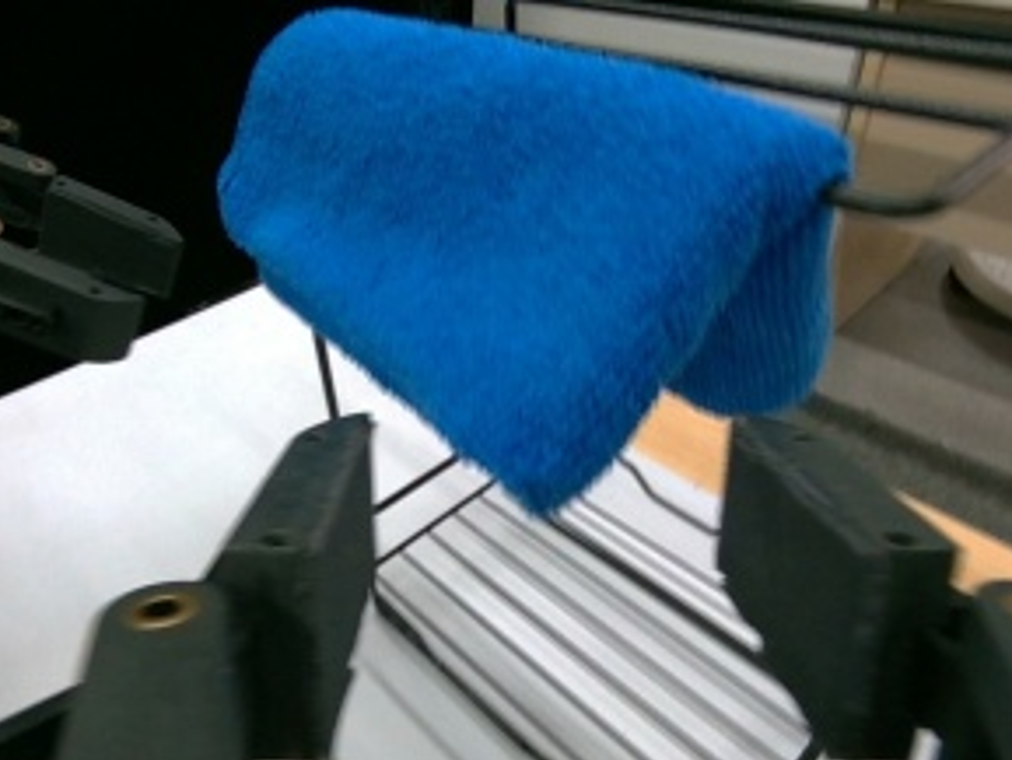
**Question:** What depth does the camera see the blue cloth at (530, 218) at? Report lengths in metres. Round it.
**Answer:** About 0.14 m.

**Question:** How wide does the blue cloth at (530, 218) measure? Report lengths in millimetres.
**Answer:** About 83 mm.

